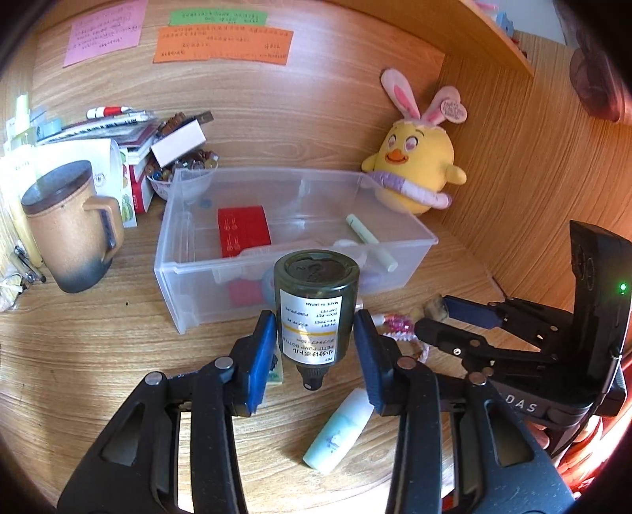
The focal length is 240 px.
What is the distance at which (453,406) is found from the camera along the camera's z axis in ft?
0.203

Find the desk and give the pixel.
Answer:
(79, 335)

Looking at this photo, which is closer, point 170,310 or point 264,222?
point 170,310

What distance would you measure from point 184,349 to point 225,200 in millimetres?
183

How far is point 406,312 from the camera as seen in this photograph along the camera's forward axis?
250mm

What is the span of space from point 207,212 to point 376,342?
0.859 ft

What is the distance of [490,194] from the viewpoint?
0.334m

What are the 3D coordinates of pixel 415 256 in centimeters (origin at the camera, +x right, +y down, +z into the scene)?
(10.3, 0.0, 23.8)

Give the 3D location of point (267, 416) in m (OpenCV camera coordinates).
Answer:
(-0.035, 0.115, 0.144)

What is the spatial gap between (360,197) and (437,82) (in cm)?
34.6

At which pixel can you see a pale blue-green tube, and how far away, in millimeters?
(339, 430), 134 millimeters

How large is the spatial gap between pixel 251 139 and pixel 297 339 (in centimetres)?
35.9

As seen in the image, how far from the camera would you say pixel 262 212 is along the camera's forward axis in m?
0.283

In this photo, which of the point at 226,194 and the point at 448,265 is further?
the point at 448,265

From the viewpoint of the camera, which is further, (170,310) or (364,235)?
(364,235)

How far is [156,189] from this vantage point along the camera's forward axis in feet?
0.889

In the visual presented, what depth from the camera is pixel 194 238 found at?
26.5cm

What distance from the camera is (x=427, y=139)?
33.6 centimetres

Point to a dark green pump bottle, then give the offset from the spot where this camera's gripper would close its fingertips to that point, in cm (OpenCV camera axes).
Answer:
(316, 312), offset (0.0, -1.1, -3.0)

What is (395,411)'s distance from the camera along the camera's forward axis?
0.215ft
